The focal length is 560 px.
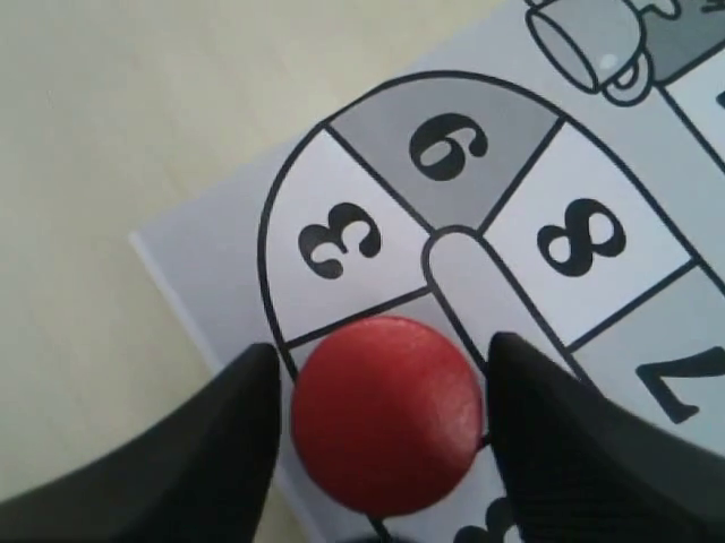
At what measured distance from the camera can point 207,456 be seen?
7.3cm

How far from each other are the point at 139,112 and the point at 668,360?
0.542ft

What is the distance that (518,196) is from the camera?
161mm

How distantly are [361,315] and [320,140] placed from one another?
53 millimetres

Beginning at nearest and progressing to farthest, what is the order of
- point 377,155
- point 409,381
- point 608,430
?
1. point 608,430
2. point 409,381
3. point 377,155

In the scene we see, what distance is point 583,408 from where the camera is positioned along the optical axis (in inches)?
3.28

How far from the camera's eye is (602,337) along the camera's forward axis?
0.15 m

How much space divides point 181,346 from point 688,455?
12.4 cm

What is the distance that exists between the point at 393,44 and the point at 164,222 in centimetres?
8.7

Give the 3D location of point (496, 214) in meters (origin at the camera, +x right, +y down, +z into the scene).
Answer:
(0.039, -0.010, 0.160)

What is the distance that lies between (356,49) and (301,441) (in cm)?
12.0

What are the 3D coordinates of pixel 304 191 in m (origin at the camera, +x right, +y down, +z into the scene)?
(-0.017, -0.017, 0.163)

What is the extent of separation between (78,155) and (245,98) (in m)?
0.05

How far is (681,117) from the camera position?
0.16m

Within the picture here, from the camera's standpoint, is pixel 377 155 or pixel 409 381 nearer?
pixel 409 381

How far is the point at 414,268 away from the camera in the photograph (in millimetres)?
157

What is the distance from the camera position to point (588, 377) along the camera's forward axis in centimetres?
15.0

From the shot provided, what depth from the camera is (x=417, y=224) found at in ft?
0.53

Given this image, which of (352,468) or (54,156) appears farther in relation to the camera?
(54,156)

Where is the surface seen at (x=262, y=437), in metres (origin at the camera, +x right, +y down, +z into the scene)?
(-0.018, 0.035, 0.103)

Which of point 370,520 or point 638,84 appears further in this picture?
point 638,84

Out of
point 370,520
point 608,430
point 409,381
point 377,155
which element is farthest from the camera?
point 377,155

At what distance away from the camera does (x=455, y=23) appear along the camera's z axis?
172 mm
